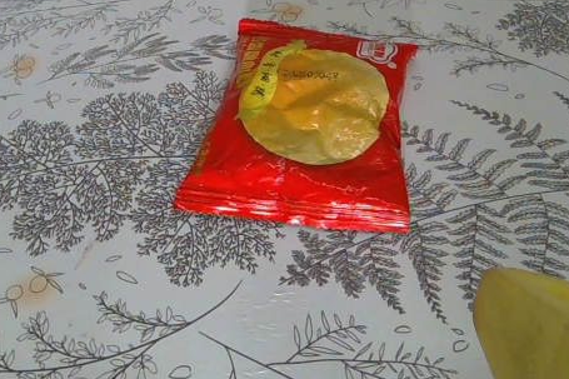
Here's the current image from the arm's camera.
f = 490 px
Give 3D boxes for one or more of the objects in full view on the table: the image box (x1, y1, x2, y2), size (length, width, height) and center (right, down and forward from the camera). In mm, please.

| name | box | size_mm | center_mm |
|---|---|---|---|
| red snack packet | [174, 19, 418, 231] | [101, 82, 20] | [9, -33, 206] |

